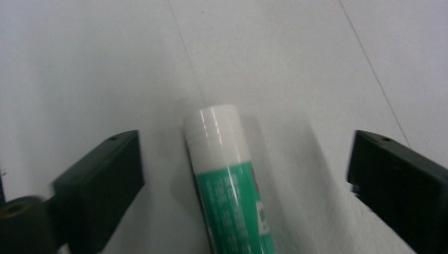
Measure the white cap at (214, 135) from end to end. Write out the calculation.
Real size ≈ 2.6 cm
Endpoints: (207, 108), (223, 168)
Apparent size = √((223 − 207)² + (168 − 108)²) = 62 px
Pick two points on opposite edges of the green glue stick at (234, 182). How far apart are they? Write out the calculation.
Real size ≈ 2.4 cm
Endpoints: (200, 191), (254, 177)
Apparent size = √((254 − 200)² + (191 − 177)²) = 56 px
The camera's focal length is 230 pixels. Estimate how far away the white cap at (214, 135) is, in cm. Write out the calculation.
Distance from the camera = focal length × real size ÷ apparent size = 230 × 2.6 ÷ 62 = 9.6 cm
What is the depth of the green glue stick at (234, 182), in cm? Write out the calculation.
Distance from the camera = focal length × real size ÷ apparent size = 230 × 2.4 ÷ 56 = 9.9 cm
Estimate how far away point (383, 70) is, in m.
0.12
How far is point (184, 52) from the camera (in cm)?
12.4
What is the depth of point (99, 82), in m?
0.12
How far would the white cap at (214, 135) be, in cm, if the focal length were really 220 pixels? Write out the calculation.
Distance from the camera = focal length × real size ÷ apparent size = 220 × 2.6 ÷ 62 = 9.2 cm
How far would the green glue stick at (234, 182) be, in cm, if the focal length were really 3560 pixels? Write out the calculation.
Distance from the camera = focal length × real size ÷ apparent size = 3560 × 2.4 ÷ 56 = 152.6 cm
